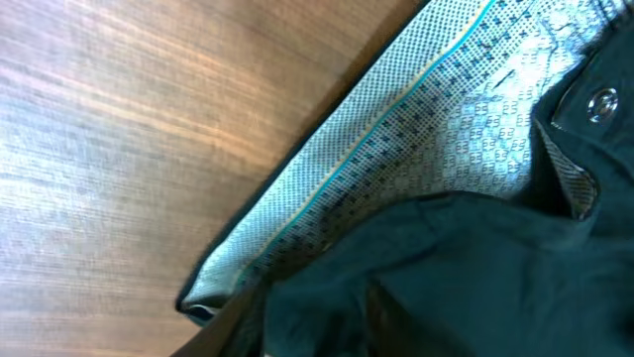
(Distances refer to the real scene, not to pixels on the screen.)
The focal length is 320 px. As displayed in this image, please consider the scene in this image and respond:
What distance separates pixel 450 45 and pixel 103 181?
140 mm

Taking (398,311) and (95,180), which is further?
(95,180)

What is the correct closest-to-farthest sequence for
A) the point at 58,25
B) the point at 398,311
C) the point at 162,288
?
1. the point at 398,311
2. the point at 58,25
3. the point at 162,288

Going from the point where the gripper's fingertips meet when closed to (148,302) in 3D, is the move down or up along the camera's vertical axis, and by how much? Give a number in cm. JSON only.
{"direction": "down", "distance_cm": 2.6}

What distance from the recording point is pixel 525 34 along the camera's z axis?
0.412 feet

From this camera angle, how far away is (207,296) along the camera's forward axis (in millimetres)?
159

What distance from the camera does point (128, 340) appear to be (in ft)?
0.54

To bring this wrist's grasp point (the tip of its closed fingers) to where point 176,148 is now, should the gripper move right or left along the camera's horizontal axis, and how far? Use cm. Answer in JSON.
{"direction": "left", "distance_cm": 5.2}

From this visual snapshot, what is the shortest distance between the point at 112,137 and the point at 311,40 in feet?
0.26

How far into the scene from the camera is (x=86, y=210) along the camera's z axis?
0.12 metres

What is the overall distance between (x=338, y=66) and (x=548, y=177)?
13.1 cm

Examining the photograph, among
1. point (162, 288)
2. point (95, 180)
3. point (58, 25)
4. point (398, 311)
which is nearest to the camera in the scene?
point (398, 311)

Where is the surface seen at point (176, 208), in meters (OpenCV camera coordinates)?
(-0.058, 0.012, 0.133)

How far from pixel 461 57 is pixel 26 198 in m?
0.17

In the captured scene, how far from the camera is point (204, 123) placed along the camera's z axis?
0.386 feet

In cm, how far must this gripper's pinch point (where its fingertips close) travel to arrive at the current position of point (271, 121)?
6.5

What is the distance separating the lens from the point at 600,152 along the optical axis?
6.66 inches

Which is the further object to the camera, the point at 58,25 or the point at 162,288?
the point at 162,288

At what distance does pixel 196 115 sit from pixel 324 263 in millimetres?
88

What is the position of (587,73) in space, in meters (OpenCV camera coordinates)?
(0.120, -0.047, 0.141)

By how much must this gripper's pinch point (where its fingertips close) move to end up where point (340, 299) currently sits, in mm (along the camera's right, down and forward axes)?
(12, 27, 65)

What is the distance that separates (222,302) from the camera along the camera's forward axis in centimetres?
16.4

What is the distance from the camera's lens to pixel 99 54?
0.10 meters

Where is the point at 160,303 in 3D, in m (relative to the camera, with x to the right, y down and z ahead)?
(-0.077, 0.061, 0.156)

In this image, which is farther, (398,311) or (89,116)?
(89,116)

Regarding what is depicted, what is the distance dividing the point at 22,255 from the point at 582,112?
0.827 feet

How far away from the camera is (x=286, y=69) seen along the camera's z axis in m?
0.12
